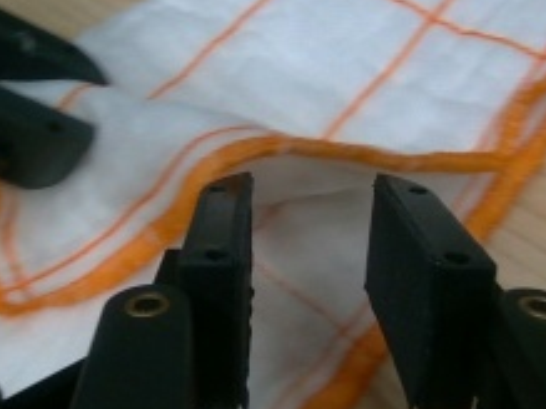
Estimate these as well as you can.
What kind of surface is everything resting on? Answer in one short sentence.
It appears to be a light, wood-like surface.
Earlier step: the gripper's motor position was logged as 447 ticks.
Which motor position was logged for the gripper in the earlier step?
447 ticks
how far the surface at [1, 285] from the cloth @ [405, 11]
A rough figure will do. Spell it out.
fourteen centimetres
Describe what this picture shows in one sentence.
Black gripper fingers are close to the raised orange edge of a white cloth with orange lines, while another dark gripper-like part is at the upper left.
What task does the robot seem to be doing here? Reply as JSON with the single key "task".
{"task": "grasping or handling a cloth by its edge"}
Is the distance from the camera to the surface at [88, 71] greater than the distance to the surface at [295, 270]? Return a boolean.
true
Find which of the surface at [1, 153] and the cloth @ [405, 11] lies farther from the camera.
the cloth @ [405, 11]
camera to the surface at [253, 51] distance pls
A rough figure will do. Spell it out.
sixteen centimetres
